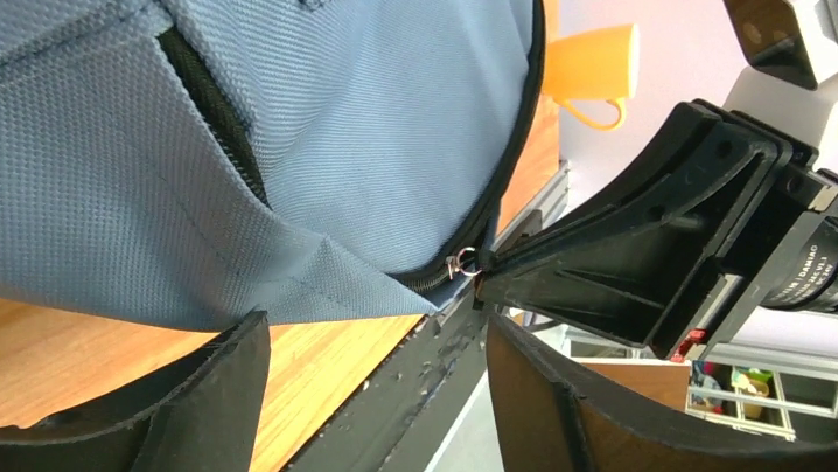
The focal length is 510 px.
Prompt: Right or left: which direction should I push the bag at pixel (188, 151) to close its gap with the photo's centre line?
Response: right

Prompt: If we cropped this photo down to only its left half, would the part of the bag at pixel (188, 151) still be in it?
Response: yes

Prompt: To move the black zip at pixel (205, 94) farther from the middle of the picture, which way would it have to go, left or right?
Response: left

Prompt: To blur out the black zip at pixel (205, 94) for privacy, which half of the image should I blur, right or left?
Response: left

